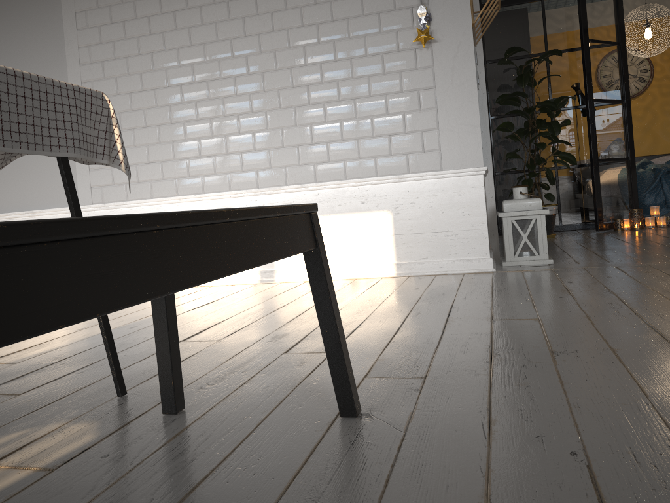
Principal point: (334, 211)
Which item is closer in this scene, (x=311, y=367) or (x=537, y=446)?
(x=537, y=446)

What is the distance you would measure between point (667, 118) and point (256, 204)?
6.68 meters

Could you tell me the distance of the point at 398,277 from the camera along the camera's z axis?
3382mm

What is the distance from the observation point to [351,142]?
137 inches

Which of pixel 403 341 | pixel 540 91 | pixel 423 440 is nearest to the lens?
pixel 423 440

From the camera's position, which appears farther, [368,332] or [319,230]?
[368,332]

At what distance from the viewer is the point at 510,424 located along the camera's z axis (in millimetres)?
1113

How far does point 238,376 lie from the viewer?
1.61 metres

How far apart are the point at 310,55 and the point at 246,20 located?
487 mm

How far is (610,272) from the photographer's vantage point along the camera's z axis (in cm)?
289

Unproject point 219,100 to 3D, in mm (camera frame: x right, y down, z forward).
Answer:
(-737, -710, 3695)

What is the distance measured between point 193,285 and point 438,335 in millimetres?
1327

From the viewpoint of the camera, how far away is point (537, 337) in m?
1.75

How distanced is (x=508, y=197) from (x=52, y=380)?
501 centimetres

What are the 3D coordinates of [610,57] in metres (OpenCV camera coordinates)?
(2.61, -1.46, 5.49)

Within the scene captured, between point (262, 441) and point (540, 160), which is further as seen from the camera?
point (540, 160)

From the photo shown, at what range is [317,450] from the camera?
107 cm

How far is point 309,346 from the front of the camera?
6.18 ft

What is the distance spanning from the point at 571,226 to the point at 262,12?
3.81m

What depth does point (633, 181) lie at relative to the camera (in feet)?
18.3

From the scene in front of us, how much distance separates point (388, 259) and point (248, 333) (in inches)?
57.1

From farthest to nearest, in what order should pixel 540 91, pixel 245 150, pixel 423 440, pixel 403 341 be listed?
pixel 540 91, pixel 245 150, pixel 403 341, pixel 423 440

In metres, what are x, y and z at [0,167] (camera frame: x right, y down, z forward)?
(-0.89, -0.12, 1.54)
